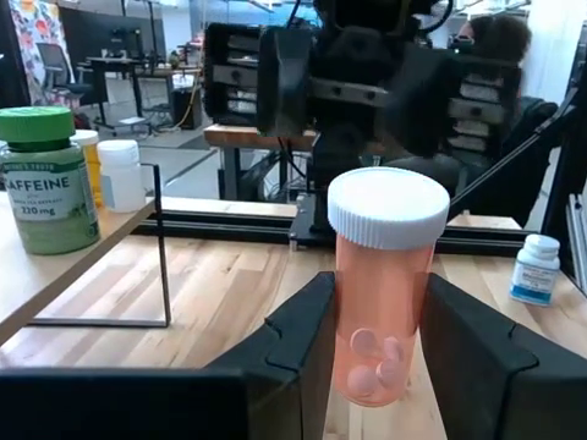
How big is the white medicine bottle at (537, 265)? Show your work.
Real span ≈ 9.6 cm
Edge pixels: (528, 302), (545, 236)
Span in the image = √((545 - 528)² + (302 - 236)²) = 68 px
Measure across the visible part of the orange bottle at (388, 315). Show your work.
Real span ≈ 6.2 cm
Edge pixels: (388, 168), (388, 402)
Span in the image = 402 - 168 = 234 px
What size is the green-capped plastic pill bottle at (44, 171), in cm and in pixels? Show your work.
Real span ≈ 10.0 cm
Edge pixels: (30, 108), (62, 251)
Span in the image = √((62 - 30)² + (251 - 108)²) = 147 px
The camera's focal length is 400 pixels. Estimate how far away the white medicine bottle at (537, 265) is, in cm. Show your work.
Depth = focal length · real span / span in the image = 400 · 9.6 / 68 = 56.5 cm
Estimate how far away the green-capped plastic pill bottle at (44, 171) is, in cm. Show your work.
Depth = focal length · real span / span in the image = 400 · 10.0 / 147 = 27.2 cm
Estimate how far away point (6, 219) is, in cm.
34.4
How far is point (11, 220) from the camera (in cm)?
34.1
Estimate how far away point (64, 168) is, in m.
0.273
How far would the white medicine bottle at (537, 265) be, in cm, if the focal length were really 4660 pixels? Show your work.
Depth = focal length · real span / span in the image = 4660 · 9.6 / 68 = 657.9 cm
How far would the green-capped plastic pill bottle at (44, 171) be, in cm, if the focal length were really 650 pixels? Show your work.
Depth = focal length · real span / span in the image = 650 · 10.0 / 147 = 44.2 cm
